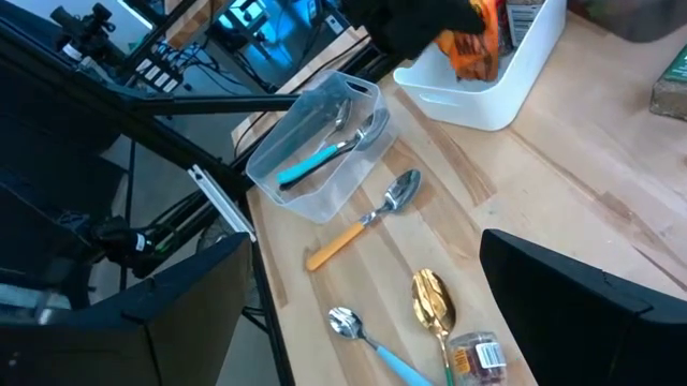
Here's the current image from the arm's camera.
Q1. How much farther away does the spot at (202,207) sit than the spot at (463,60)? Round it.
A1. Approximately 28 centimeters.

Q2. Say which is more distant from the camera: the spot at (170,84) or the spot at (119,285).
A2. The spot at (119,285).

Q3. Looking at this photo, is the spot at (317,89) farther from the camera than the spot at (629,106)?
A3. Yes.

